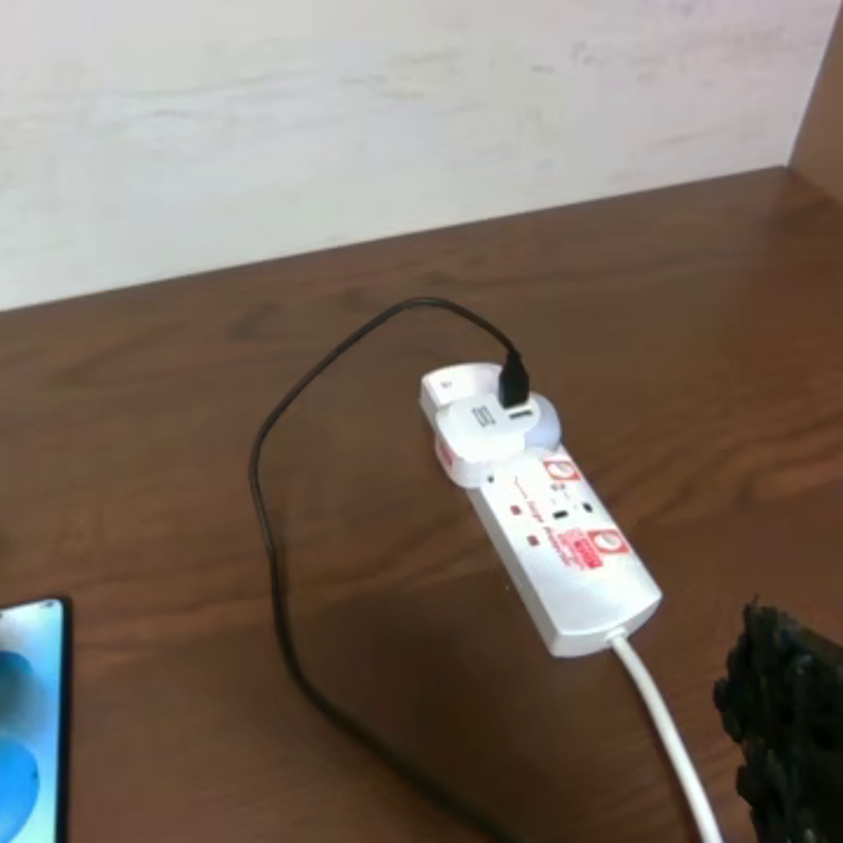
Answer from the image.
Q1. how much sideways and how much vertical for the gripper to target the phone
A1. 15.3 cm left; 23.3 cm down

Q2. How far must the jaws travel forward to reach the level of the phone?
A2. Approx. 18.7 cm

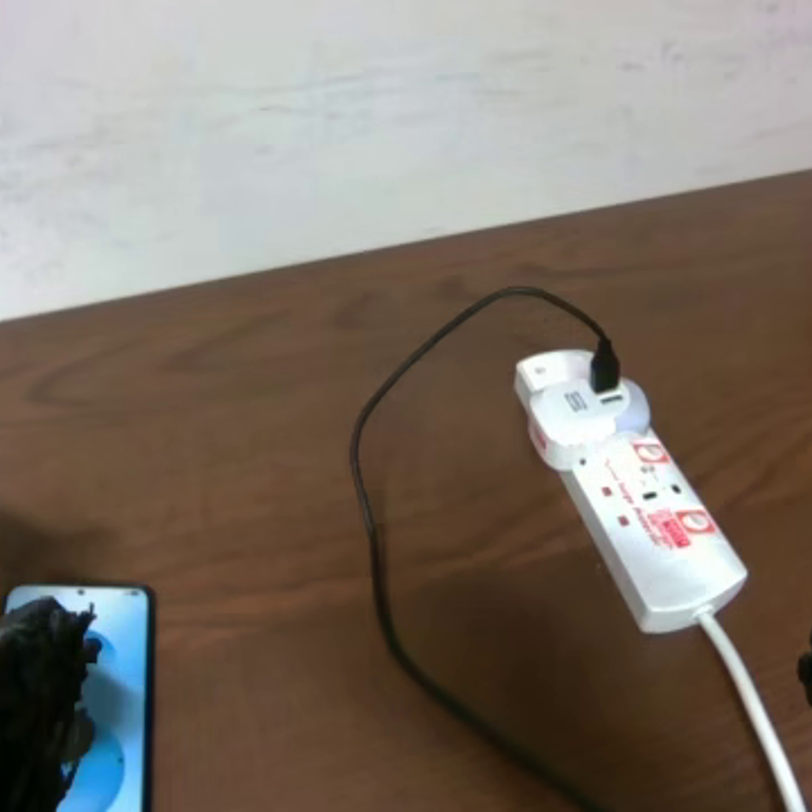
Q3. how much sideways and how much vertical for the gripper to target the phone
A3. 16.4 cm left; 22.5 cm down

Q4. How far must the jaws travel forward to reach the level of the phone?
A4. Approx. 20.8 cm

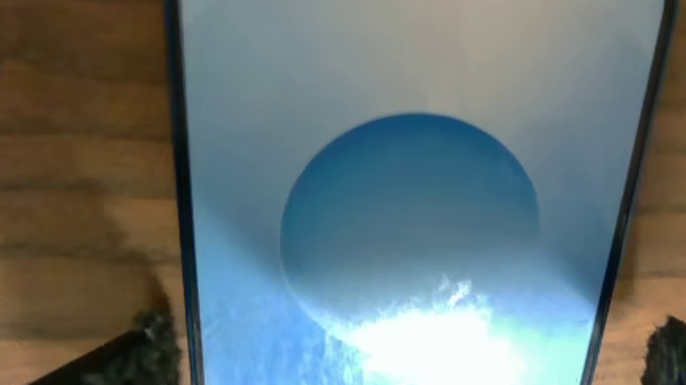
Q5. how much sideways and how much vertical for the gripper to target the phone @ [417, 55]
A5. 0.2 cm right; 5.3 cm up

Q6. How far must the jaws travel forward to reach the level of the phone?
A6. Approx. 1.2 cm

